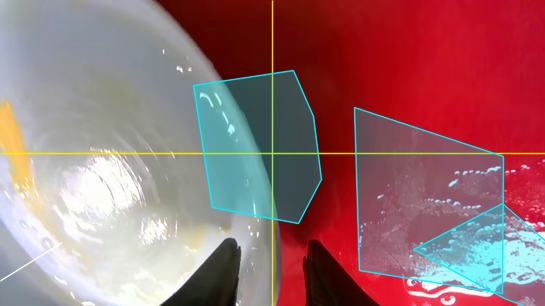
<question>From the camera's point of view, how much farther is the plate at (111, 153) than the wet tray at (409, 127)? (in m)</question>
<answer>0.024 m</answer>
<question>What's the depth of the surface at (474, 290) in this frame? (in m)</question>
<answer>0.093 m</answer>
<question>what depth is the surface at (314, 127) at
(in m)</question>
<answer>0.091 m</answer>
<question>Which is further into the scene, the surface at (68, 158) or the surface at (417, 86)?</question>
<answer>The surface at (68, 158)</answer>
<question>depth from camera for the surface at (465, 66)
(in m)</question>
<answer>0.075 m</answer>
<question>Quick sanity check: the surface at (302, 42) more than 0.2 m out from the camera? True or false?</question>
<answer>False</answer>
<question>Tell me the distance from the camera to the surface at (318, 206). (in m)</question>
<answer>0.099 m</answer>
